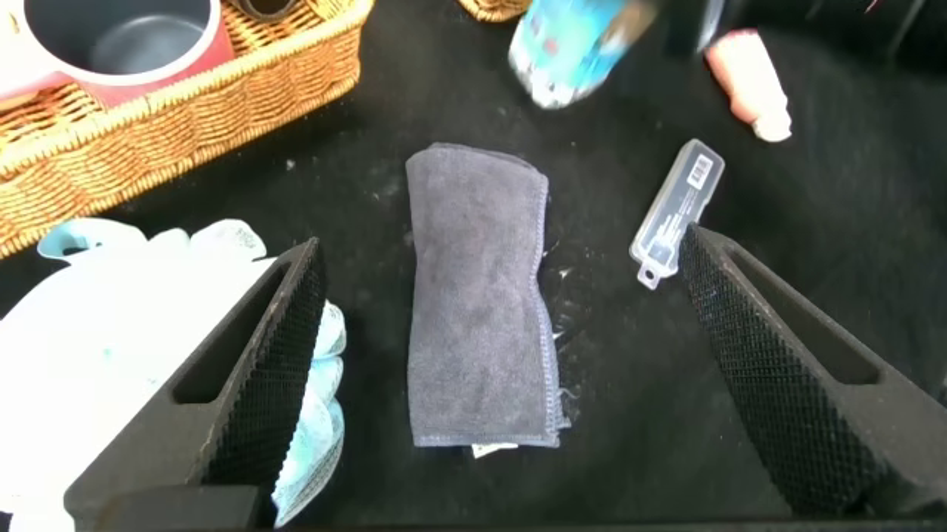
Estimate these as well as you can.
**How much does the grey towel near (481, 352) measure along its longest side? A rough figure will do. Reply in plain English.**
Lengthwise, the grey towel near (481, 352) comes in at around 7 inches.

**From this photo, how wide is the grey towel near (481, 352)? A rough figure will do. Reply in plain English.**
Width-wise, the grey towel near (481, 352) comes in at 3 inches.

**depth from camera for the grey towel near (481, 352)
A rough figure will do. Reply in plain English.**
From the viewpoint of this photo, the grey towel near (481, 352) is 11 inches away.

